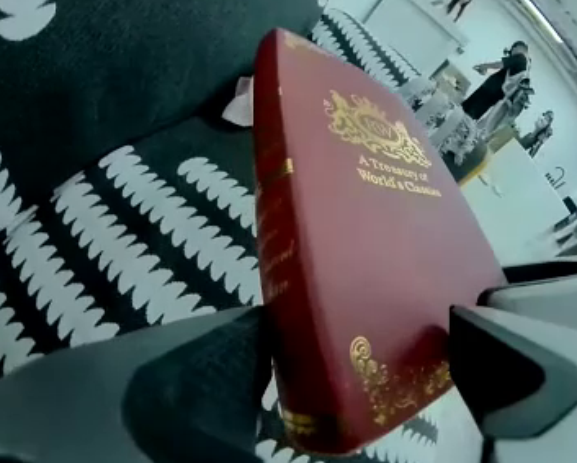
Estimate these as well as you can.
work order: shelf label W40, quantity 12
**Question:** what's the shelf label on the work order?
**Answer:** W40

**Question:** What is the true 3D distance from the surface at (x=523, y=17) to the surface at (x=136, y=249)?
**Answer:** Roughly 590.3 centimeters.

**Question:** What's the camera depth reading for the surface at (x=430, y=31)?
**Answer:** The surface at (x=430, y=31) sits about 81.0 centimeters away.

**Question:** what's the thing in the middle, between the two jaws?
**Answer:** a red hardcover book

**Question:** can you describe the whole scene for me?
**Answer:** a red book with gold lettering and ornaments is held at a tilt between the gripper's dark jaws. behind it is black fabric with rows of white jagged-edged shapes. at the upper right there's a bright room with white surfaces and some dark figures in the background.

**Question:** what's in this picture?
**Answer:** a gripper is holding a dark red hardcover book with gold decoration, with black and white patterned fabric behind it.

